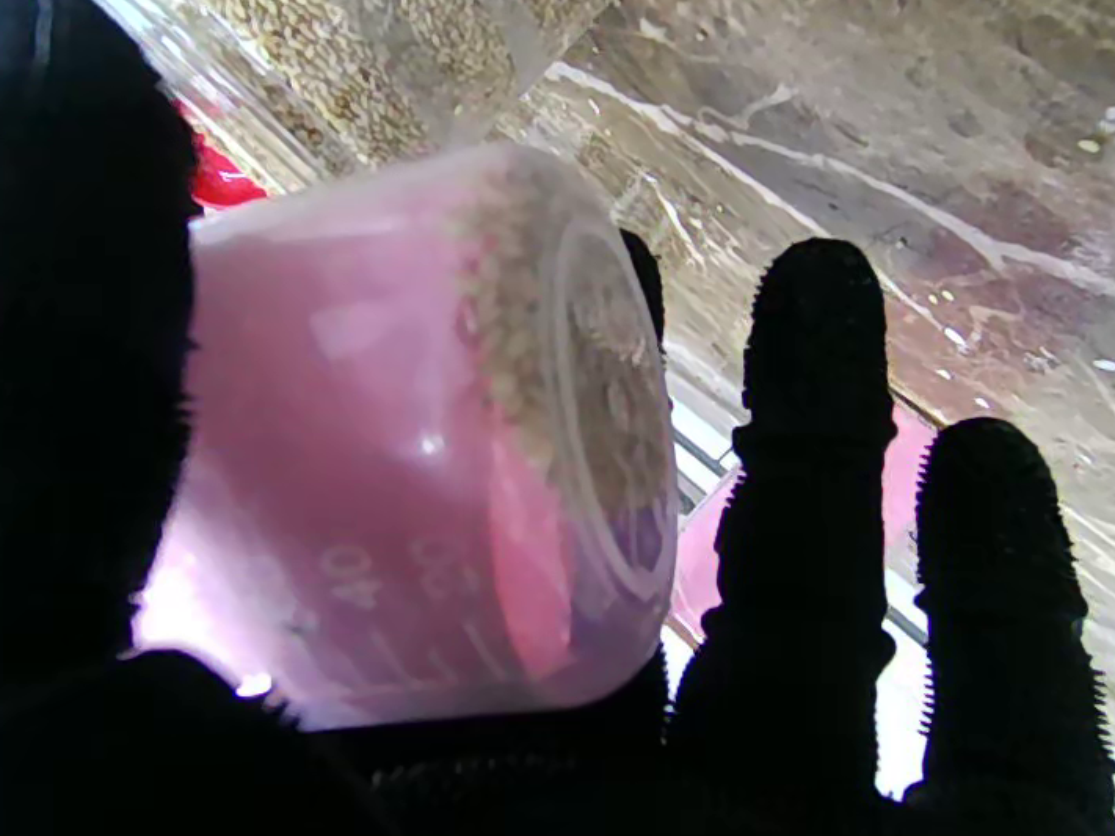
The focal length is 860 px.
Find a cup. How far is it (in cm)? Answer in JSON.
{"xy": [425, 439], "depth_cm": 8.1}
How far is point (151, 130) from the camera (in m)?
0.07
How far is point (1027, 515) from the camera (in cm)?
12.1
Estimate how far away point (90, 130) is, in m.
0.07
